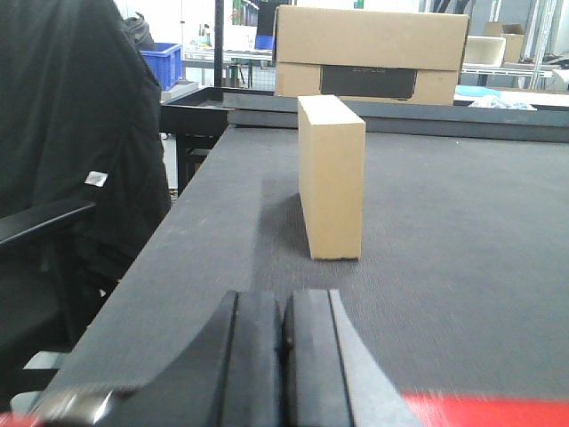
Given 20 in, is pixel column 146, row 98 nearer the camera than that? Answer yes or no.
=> no
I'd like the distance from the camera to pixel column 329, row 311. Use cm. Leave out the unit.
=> 9.7
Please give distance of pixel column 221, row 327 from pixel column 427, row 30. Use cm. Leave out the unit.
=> 114.4
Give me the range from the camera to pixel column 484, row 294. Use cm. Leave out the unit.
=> 42.9
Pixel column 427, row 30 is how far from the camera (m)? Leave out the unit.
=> 1.079
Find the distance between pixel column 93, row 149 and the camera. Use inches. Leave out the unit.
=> 38.6
